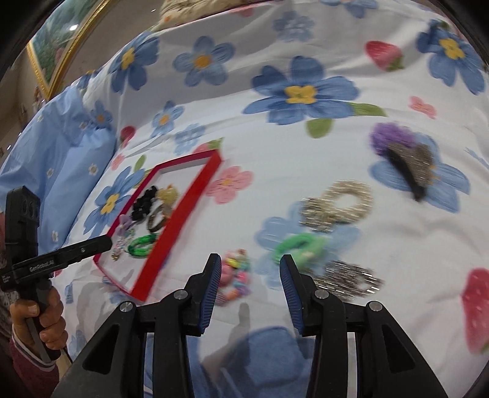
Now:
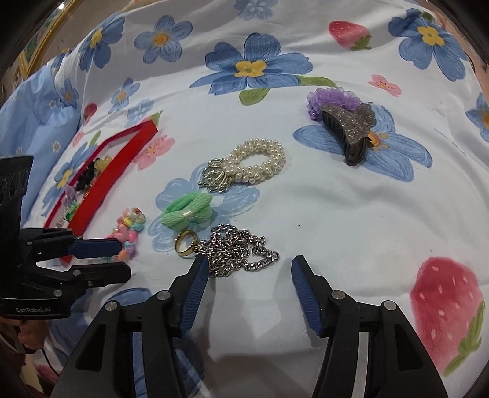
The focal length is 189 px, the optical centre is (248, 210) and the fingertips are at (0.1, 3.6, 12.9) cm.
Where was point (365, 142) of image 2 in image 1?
[426, 179]
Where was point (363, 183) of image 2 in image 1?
[429, 217]
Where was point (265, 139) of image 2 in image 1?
[353, 180]
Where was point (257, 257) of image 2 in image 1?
[368, 286]
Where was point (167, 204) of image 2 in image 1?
[273, 244]
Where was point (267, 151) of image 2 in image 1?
[356, 192]
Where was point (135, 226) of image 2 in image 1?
[243, 267]
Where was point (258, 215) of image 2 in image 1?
[362, 251]
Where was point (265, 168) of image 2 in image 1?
[360, 209]
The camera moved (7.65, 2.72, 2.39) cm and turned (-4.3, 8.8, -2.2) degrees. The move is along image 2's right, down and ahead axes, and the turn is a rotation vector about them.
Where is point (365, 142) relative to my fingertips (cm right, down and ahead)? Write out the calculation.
Match in image 1: (426, 179)
Lens distortion: too large to triangulate
Estimated depth ≈ 14.9 cm
Right of the camera ≈ 11.4 cm
Down from the camera ≈ -6.6 cm
Offset = (right, down, depth) - fingertips = (11.4, -6.6, 14.9) - (0.1, 3.6, 12.9) = (11.3, -10.2, 2.0) cm
Would the fingertips close on that exact spot? no
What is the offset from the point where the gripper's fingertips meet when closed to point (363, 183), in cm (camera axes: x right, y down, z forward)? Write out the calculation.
Match in image 1: (429, 217)
Lens distortion: too large to triangulate
Estimated depth ≈ 14.3 cm
Right of the camera ≈ 10.2 cm
Down from the camera ≈ -2.4 cm
Offset = (right, down, depth) - fingertips = (10.2, -2.4, 14.3) - (0.1, 3.6, 12.9) = (10.1, -6.0, 1.4) cm
Would the fingertips close on that exact spot? no
